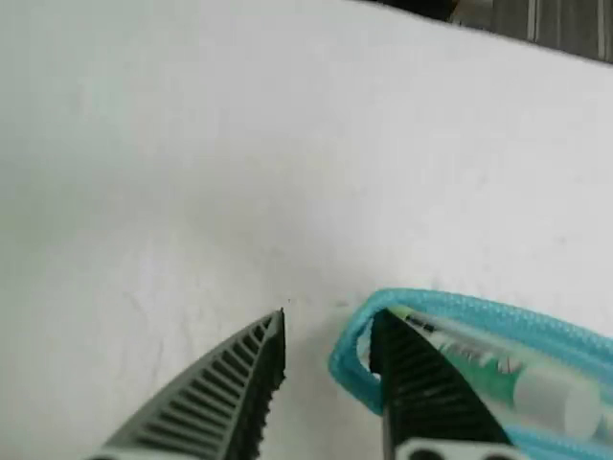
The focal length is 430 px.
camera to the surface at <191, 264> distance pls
around 33.8 cm

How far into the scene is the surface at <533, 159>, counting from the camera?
around 41.1 cm

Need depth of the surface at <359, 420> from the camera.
around 32.3 cm

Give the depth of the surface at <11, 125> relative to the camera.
around 35.1 cm

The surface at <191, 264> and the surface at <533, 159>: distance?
around 32.7 cm

